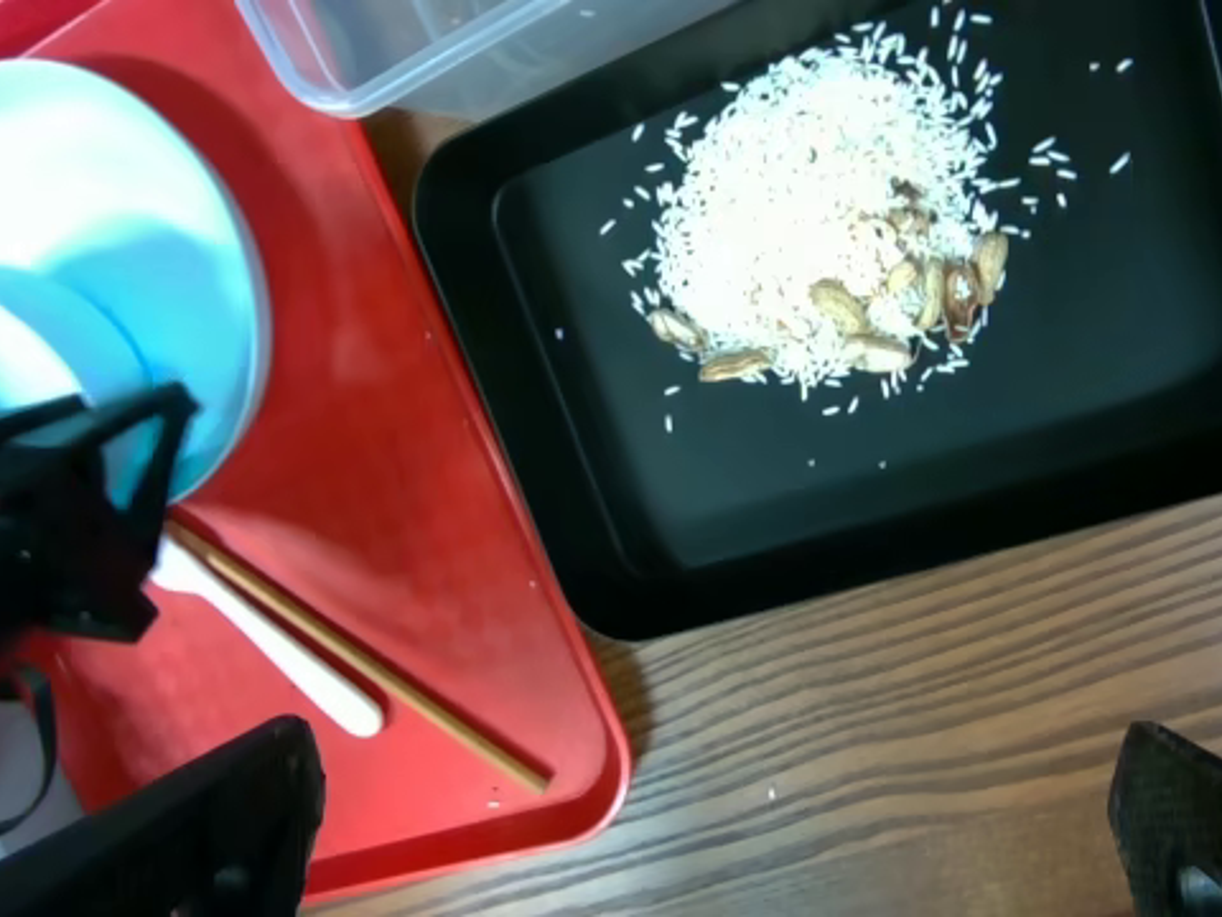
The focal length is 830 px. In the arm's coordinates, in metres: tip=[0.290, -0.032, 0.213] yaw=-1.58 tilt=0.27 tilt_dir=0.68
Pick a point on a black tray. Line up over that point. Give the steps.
Black tray: at (1177, 378)
Spot straight below the gripper: (821, 423)
Gap right in the image ~ 0.120 m
Gap up in the image ~ 0.020 m
Image right, in the arm's axes = (cos(yaw), sin(yaw)) = (cos(-1.58), sin(-1.58)) = (-0.009, -1.000)
Image up, in the arm's axes = (-sin(yaw), cos(yaw)) = (1.000, -0.009)
Move = gap right * image right + gap up * image up = 0.120 * (-0.009, -1.000) + 0.020 * (1.000, -0.009) = (0.019, -0.120) m
New position = tip + move = (0.290, -0.032) + (0.019, -0.120) = (0.309, -0.152) m
Length of the move = sqrt(0.019**2 + (-0.120)**2) = 0.121 m
Lined up already (within 0.02 m)? 0.121 >= 0.02, so no
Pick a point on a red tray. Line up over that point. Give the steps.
Red tray: at (357, 500)
Spot straight below the gripper: (821, 423)
Gap right in the image ~ -0.198 m
Gap up in the image ~ -0.042 m
Image right, in the arm's axes = (cos(yaw), sin(yaw)) = (cos(-1.58), sin(-1.58)) = (-0.009, -1.000)
Image up, in the arm's axes = (-sin(yaw), cos(yaw)) = (1.000, -0.009)
Move = gap right * image right + gap up * image up = -0.198 * (-0.009, -1.000) + (-0.042) * (1.000, -0.009) = (-0.040, 0.198) m
New position = tip + move = (0.290, -0.032) + (-0.040, 0.198) = (0.250, 0.166) m
Length of the move = sqrt((-0.040)**2 + 0.198**2) = 0.202 m
Lined up already (within 0.02 m)? 0.202 >= 0.02, so no
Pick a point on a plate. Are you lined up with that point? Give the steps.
Plate: at (64, 189)
Spot straight below the gripper: (821, 423)
Gap right in the image ~ -0.317 m
Gap up in the image ~ 0.088 m
Image right, in the arm's axes = (cos(yaw), sin(yaw)) = (cos(-1.58), sin(-1.58)) = (-0.009, -1.000)
Image up, in the arm's axes = (-sin(yaw), cos(yaw)) = (1.000, -0.009)
Move = gap right * image right + gap up * image up = -0.317 * (-0.009, -1.000) + 0.088 * (1.000, -0.009) = (0.091, 0.316) m
New position = tip + move = (0.290, -0.032) + (0.091, 0.316) = (0.381, 0.284) m
Length of the move = sqrt(0.091**2 + 0.316**2) = 0.329 m
Lined up (within 0.02 m)? 0.329 >= 0.02, so no
